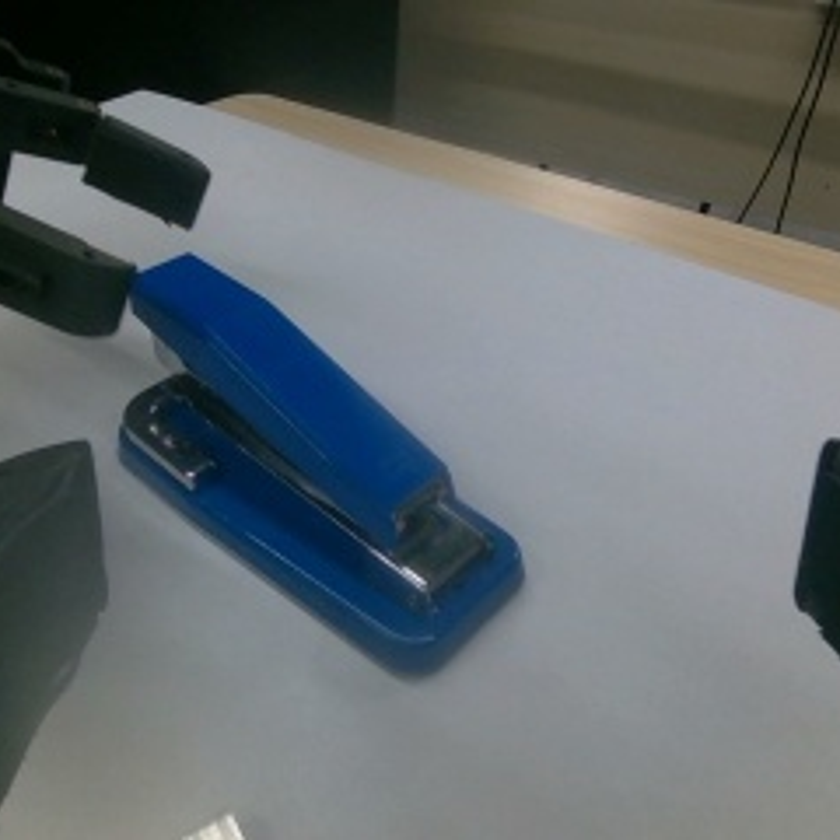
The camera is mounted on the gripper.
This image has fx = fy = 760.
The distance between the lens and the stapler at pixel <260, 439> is 21.6 cm.
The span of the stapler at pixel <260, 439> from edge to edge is 5.8 cm.
